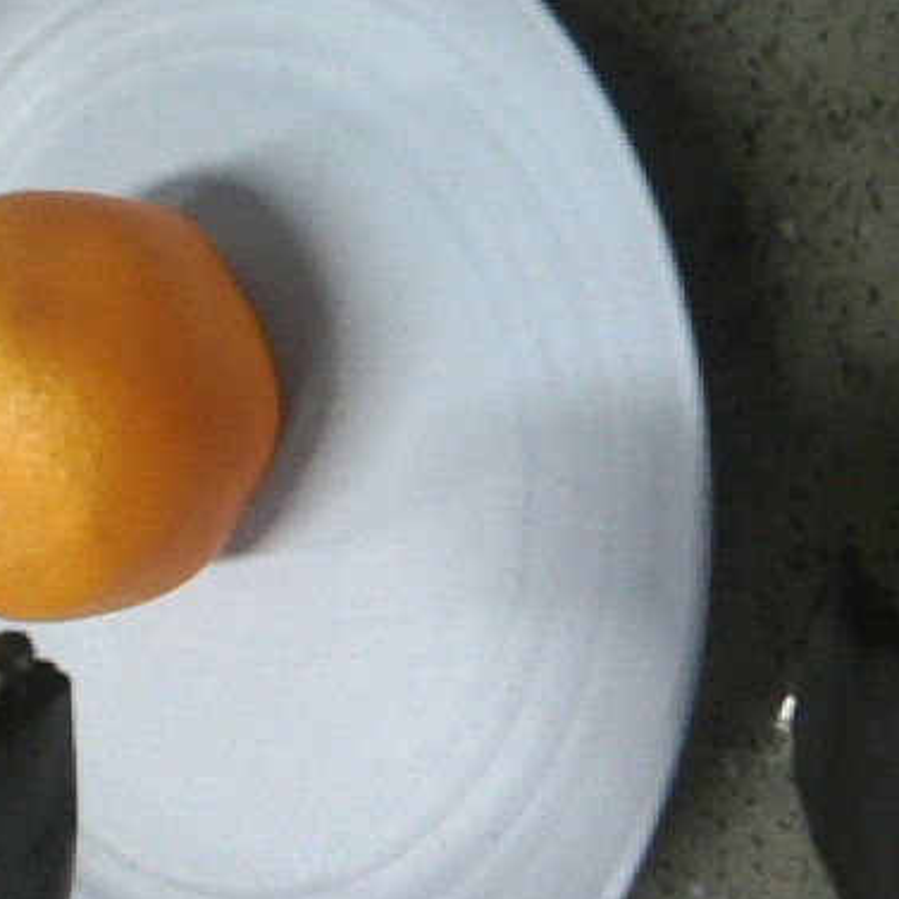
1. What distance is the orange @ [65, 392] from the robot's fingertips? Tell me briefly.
Straight-line range from the fingertips to the orange @ [65, 392]: 3.3 in.
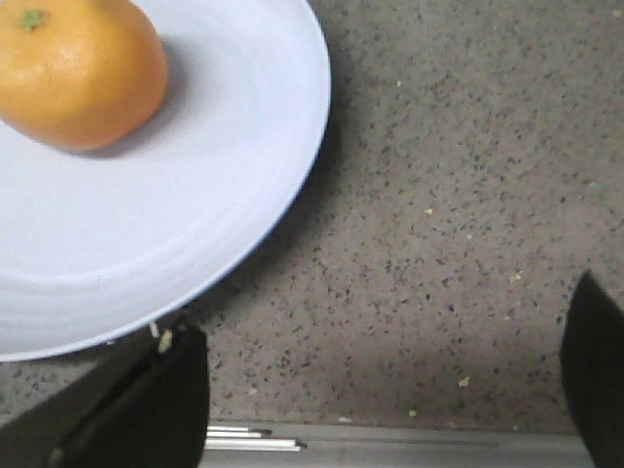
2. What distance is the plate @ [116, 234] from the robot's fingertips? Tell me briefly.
Straight-line range from the fingertips to the plate @ [116, 234]: 6.9 in.
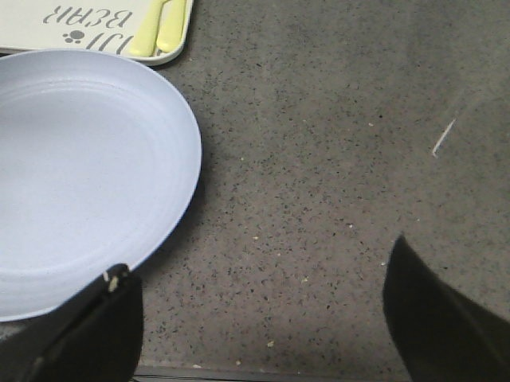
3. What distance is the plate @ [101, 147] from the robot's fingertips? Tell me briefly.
Straight-line range from the fingertips to the plate @ [101, 147]: 9.7 in.
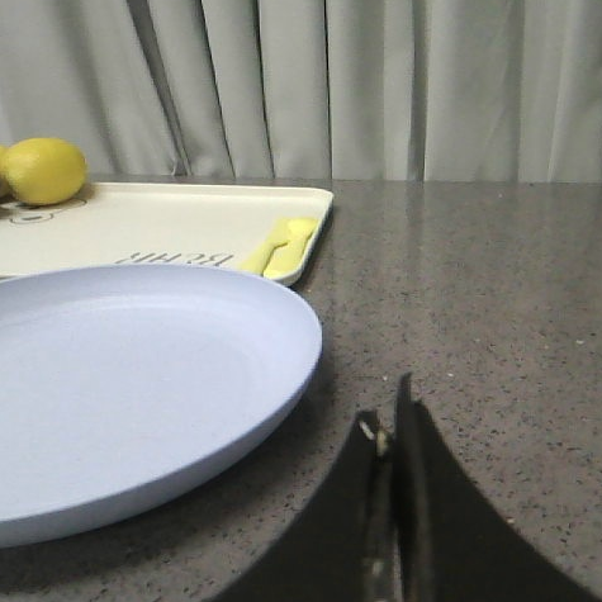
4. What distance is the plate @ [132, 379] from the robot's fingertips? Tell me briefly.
Straight-line range from the fingertips to the plate @ [132, 379]: 9.6 in.
